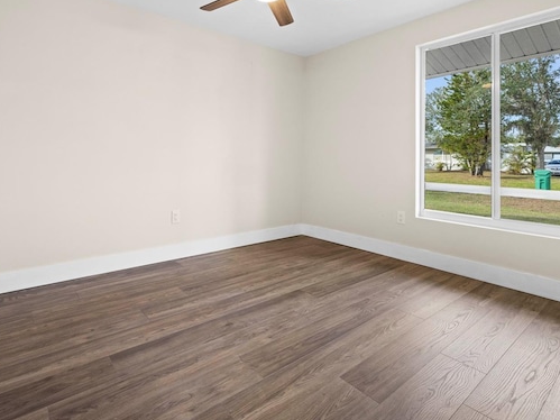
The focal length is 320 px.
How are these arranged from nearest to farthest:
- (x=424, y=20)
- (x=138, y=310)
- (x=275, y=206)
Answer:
1. (x=138, y=310)
2. (x=424, y=20)
3. (x=275, y=206)

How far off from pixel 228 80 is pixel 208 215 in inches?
61.3

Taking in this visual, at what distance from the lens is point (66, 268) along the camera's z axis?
265cm

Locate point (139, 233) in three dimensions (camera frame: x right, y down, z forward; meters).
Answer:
(-1.38, 0.22, 3.07)

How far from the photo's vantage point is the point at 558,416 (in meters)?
1.45

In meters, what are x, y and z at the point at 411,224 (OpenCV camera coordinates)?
(1.33, 0.14, 3.47)

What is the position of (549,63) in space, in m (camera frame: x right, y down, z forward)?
(2.13, -1.17, 2.74)

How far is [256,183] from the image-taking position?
4053 mm

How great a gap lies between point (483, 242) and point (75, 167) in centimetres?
358

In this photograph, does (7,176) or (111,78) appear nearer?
(7,176)

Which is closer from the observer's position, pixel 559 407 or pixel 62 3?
pixel 559 407

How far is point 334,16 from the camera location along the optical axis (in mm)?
3122

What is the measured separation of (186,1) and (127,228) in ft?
7.00

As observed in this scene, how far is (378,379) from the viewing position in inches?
63.6

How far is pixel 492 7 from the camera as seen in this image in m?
2.83

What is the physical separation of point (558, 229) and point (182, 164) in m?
3.30

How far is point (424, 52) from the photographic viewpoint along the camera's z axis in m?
3.37

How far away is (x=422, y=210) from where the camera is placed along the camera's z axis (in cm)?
350

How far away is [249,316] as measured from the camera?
2189mm

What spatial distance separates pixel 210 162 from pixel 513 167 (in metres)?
2.84

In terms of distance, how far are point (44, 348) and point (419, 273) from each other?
294 cm

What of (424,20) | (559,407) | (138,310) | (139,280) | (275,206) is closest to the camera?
(559,407)

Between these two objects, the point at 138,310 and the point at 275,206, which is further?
the point at 275,206
